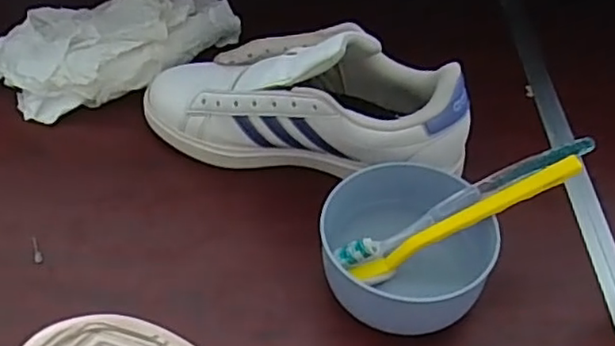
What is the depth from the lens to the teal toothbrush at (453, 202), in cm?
41.1
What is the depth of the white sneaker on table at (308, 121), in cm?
48.1
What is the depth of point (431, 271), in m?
0.394
